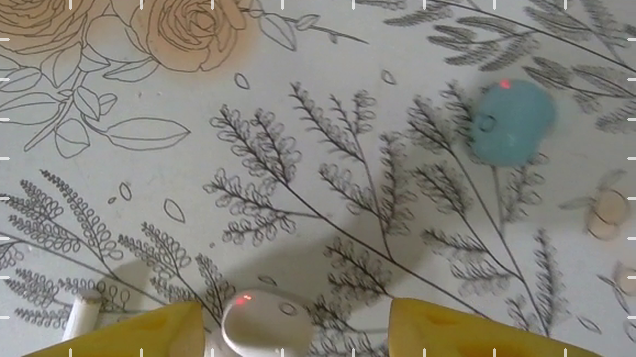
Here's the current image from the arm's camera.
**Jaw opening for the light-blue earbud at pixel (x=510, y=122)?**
about 1.6cm

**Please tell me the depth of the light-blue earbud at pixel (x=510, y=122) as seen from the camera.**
about 9.8cm

